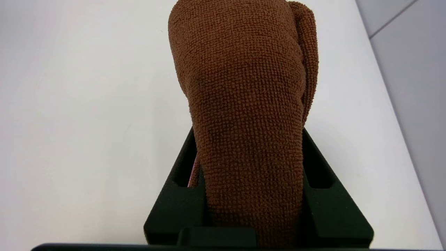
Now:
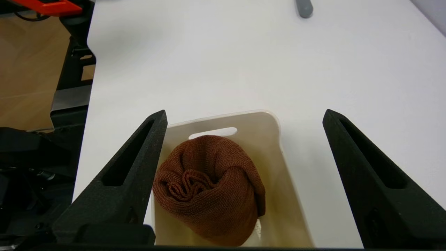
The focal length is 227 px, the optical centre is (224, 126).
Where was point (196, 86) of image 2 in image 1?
[65, 140]
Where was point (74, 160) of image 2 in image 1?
out of view
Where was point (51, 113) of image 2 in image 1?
out of view
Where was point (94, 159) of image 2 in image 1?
out of view
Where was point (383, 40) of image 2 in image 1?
[336, 97]
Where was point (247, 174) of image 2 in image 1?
moved
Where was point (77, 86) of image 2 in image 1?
out of view
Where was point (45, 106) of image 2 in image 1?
out of view
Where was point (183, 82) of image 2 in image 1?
[43, 130]
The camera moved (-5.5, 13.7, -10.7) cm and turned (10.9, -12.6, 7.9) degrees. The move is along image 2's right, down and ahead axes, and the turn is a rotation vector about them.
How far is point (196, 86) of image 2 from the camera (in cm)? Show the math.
Match in image 1: (65, 140)
Lens distortion: small
With the camera's turn undone = (65, 140) rotated by (-10.9, 12.6, -7.9) degrees = (132, 197)
Disparity in y = 197 - 86 = 111 px
Pixels from centre = 197 - 126 = 71 px
Depth = (focal length * move down - pixels from centre * move ahead) / disparity = (227 * 13.7 - 71 * (-10.7)) / 111 = (3109.9 - (-759.7)) / 111 = 3869.6 / 111 = 34.9 cm
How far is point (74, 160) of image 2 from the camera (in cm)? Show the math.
Match in image 1: out of view, so can't triangulate
Depth by eye: about 37.4 cm
